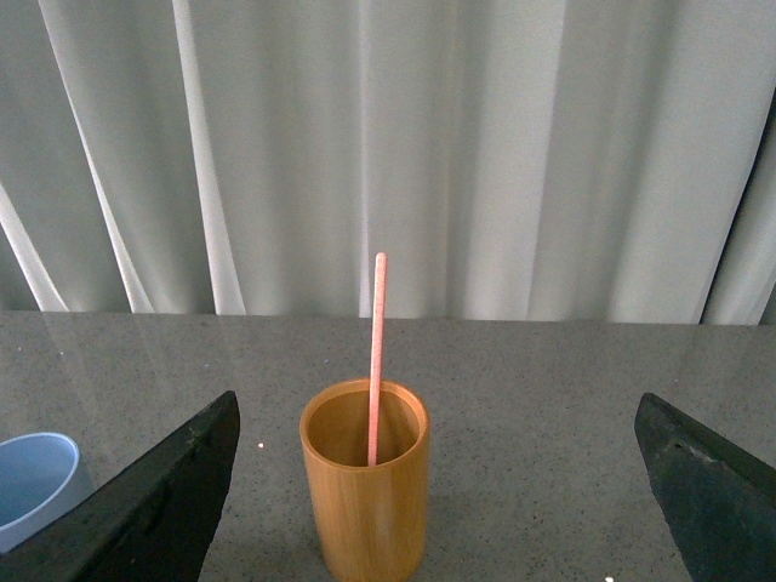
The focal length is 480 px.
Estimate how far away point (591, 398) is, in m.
0.519
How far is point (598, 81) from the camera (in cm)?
50.7
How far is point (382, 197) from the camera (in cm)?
57.6
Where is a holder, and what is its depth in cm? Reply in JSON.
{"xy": [364, 477], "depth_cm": 27.9}
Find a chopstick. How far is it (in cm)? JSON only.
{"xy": [377, 354], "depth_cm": 33.3}
